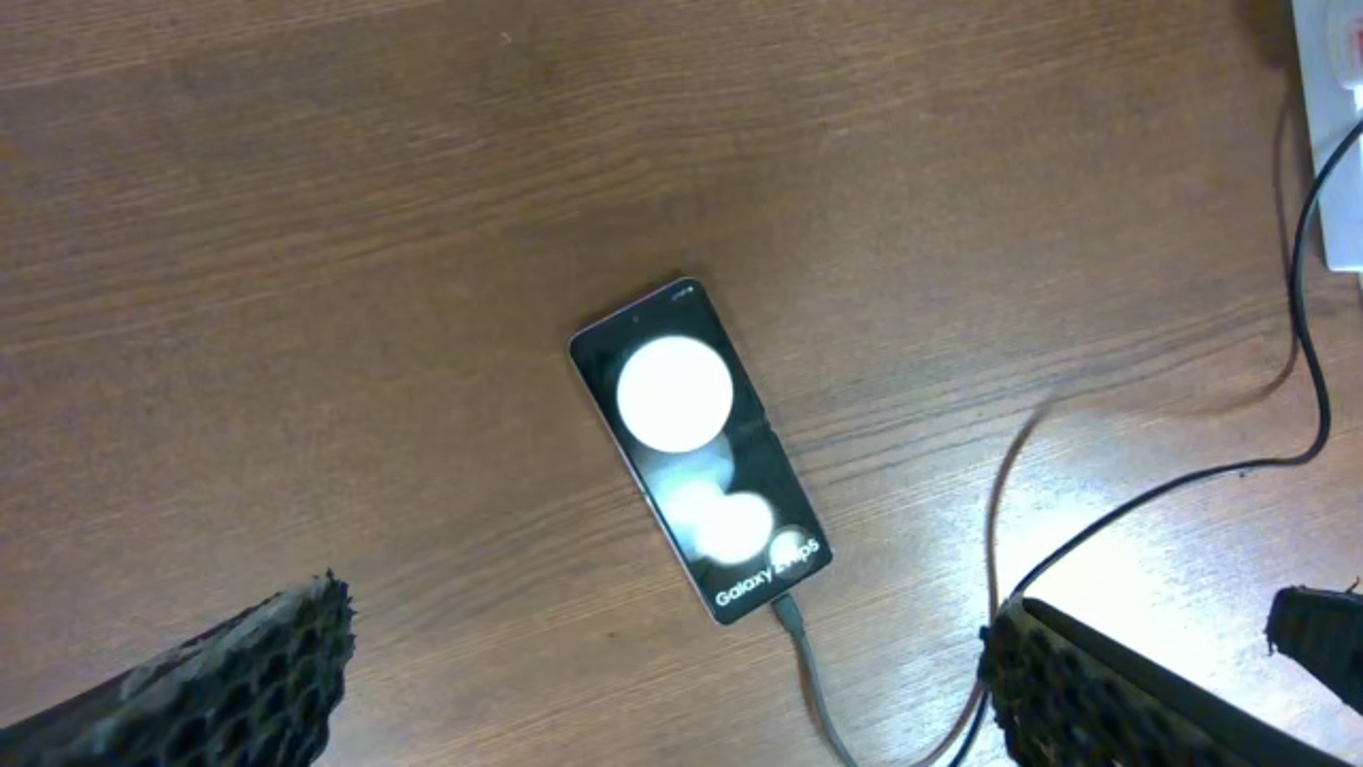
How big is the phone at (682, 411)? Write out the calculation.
Physical size ≈ 16.2 cm
Edge pixels: (628, 304), (776, 593)
Apparent size = sqrt((776 - 628)^2 + (593 - 304)^2) = 325 px
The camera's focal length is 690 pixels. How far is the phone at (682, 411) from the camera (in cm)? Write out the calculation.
Depth = focal length * physical size / apparent size = 690 * 16.2 / 325 = 34.4 cm
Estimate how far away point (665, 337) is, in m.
0.329
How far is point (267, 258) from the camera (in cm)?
30.3
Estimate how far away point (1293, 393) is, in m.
0.410
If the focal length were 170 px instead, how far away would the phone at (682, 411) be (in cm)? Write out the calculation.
Depth = focal length * physical size / apparent size = 170 * 16.2 / 325 = 8.5 cm
